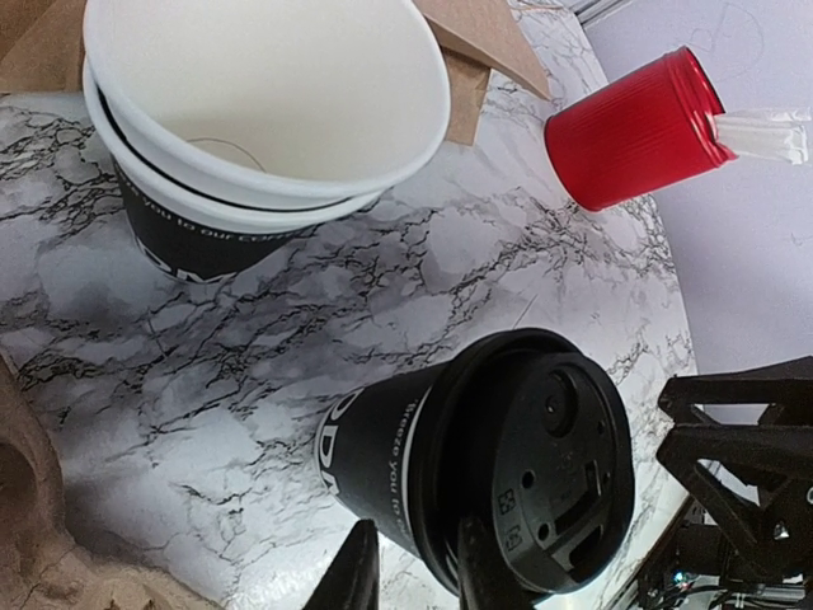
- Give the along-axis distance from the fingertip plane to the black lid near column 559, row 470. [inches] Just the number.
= 0.7
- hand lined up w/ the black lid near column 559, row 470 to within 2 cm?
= No
